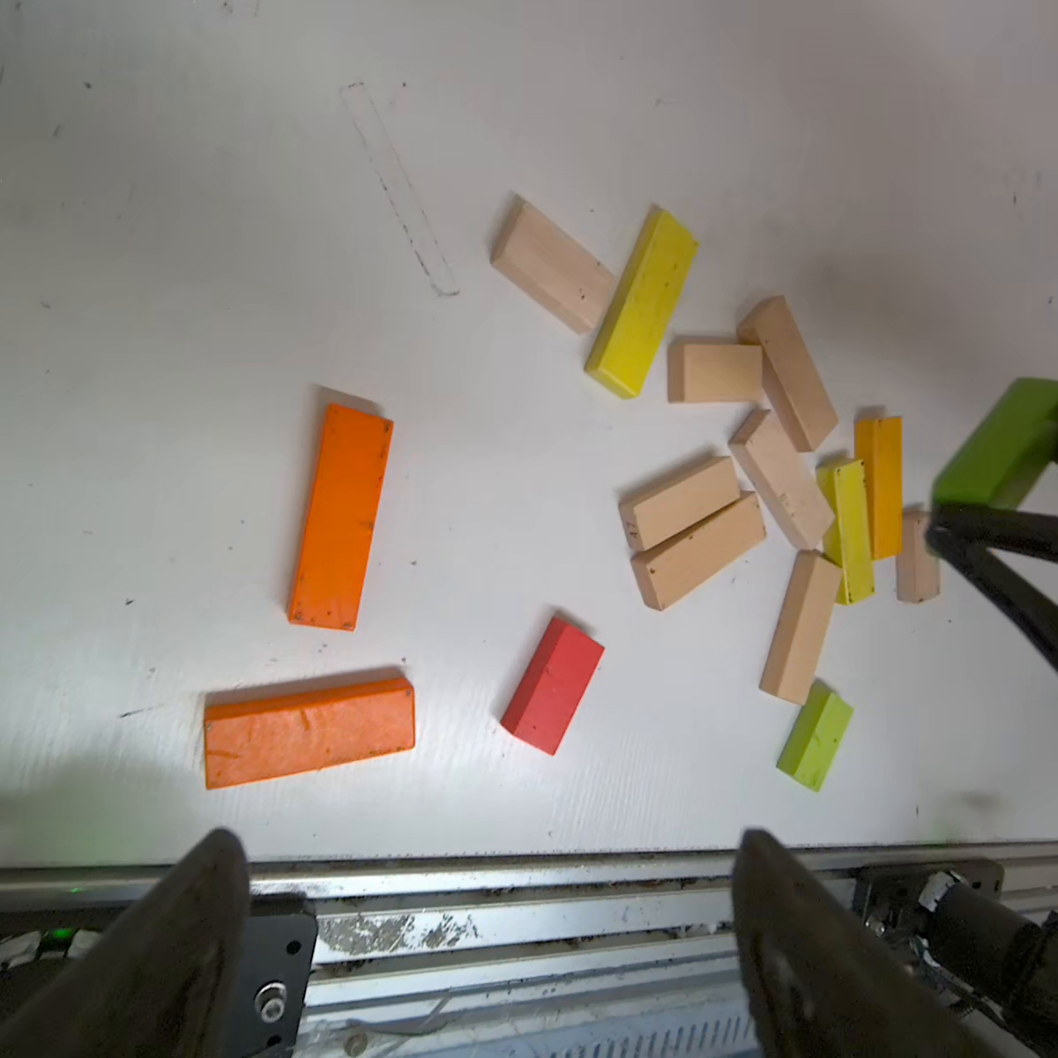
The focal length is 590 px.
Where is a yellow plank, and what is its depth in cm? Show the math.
Position in the image: (650, 288)
Edge pixels: (609, 389), (677, 221)
Span in pixels = √((677 − 609)² + (389 − 221)²) = 181 px
Actual span ≈ 9.1 cm
Depth = focal length × actual span / span in pixels = 590 × 9.1 / 181 = 29.7 cm
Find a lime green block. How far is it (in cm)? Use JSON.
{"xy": [997, 465], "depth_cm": 19.6}
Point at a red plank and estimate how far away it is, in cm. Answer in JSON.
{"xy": [568, 655], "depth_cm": 30.4}
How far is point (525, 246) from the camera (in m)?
0.28
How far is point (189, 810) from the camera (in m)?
0.25
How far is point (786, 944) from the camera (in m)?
0.08
